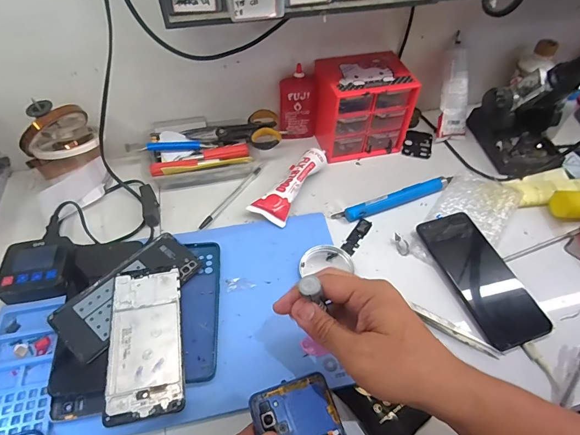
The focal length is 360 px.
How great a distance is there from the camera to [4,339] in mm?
372

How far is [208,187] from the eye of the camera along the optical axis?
1.789 ft

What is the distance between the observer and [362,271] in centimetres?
44.8

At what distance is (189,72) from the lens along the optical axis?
1.673 ft

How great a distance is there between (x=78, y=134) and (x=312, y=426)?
1.476ft

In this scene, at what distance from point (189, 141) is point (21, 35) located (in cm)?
23.7

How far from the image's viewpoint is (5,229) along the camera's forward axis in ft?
1.616

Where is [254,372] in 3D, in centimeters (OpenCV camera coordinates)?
(-3.6, 15.5, 36.2)

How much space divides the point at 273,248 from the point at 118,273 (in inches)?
7.17

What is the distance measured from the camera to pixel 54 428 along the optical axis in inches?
12.82

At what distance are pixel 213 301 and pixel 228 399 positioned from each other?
0.340ft

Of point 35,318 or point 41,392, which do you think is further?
point 35,318

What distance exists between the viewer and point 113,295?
391 millimetres

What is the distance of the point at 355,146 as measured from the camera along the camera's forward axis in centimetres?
58.2

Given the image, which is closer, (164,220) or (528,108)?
(164,220)

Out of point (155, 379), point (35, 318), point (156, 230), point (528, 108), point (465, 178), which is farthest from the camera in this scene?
point (528, 108)

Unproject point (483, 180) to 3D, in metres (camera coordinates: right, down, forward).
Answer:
(0.276, -0.053, 0.521)

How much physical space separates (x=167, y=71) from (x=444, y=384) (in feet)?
1.607

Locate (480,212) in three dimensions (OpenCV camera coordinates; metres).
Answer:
(0.261, -0.008, 0.498)

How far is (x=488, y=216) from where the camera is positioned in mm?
494

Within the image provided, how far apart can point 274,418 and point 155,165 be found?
0.367 m

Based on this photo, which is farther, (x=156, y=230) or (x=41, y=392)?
(x=156, y=230)

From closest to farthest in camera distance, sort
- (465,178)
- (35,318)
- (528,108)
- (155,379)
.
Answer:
1. (155,379)
2. (35,318)
3. (465,178)
4. (528,108)
